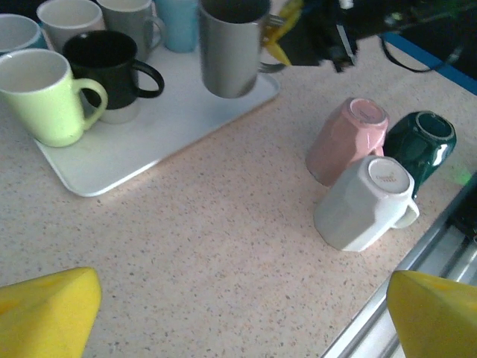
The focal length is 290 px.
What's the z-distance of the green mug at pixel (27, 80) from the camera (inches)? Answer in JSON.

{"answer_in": 13.7}

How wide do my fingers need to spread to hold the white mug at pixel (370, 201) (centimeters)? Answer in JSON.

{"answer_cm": 8.6}

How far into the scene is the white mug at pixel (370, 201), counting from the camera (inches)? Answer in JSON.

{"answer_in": 11.3}

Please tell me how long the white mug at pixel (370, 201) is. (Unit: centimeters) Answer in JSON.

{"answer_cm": 12.5}

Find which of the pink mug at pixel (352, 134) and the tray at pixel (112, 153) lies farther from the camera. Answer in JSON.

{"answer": "tray"}

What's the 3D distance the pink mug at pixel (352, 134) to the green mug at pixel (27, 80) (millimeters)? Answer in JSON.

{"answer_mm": 397}

